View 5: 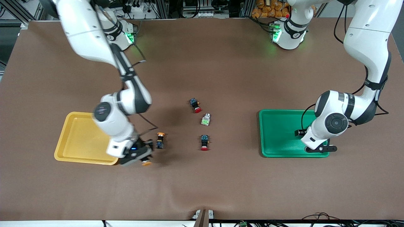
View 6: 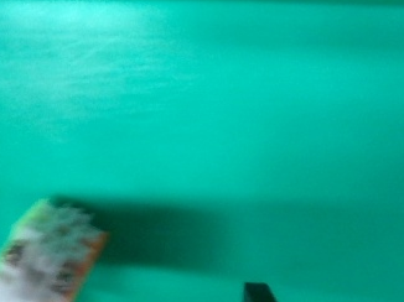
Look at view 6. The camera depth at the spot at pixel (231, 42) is 6.5 inches.
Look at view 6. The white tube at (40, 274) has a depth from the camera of 6.4 inches.
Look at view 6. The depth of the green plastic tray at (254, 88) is 6.7 inches.
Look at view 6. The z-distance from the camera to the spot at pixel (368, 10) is 6.2 inches.
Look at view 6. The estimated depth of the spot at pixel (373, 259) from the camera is 7.4 inches.
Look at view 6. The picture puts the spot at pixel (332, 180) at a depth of 7.0 inches.
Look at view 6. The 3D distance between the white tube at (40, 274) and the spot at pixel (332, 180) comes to 4.2 inches.
